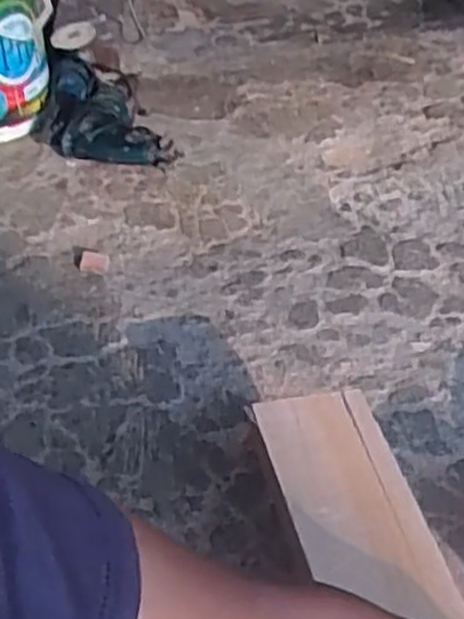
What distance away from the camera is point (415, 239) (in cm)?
135.9

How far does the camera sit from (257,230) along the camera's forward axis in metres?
1.40

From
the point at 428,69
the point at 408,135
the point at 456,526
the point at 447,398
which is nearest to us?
the point at 456,526

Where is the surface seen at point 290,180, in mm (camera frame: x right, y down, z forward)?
(109, -234, 1511)

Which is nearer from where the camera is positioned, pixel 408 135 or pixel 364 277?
pixel 364 277

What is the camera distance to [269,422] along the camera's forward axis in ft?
2.67

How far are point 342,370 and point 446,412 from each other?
0.514 feet

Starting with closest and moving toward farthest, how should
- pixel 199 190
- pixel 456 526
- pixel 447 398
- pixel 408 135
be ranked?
pixel 456 526, pixel 447 398, pixel 199 190, pixel 408 135

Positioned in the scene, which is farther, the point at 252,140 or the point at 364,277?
the point at 252,140

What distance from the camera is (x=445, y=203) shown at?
4.721 ft

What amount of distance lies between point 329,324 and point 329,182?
40.9 cm

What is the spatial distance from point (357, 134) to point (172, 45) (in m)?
0.58

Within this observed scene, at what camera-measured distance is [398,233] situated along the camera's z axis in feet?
4.52

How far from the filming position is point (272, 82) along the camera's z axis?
5.793 ft

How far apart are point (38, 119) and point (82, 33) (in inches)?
8.59

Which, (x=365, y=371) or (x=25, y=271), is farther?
(x=25, y=271)

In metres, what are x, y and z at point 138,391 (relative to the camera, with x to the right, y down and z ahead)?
(-0.127, 0.113, 1.075)

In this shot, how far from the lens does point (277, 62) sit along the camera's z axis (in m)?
1.83

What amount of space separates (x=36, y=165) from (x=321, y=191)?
1.770 feet

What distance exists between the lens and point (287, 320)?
1196 mm

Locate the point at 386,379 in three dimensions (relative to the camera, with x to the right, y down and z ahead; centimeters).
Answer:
(21.5, 9.8, 109.8)

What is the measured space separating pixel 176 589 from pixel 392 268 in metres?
1.06

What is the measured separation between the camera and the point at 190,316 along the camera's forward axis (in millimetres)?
1211
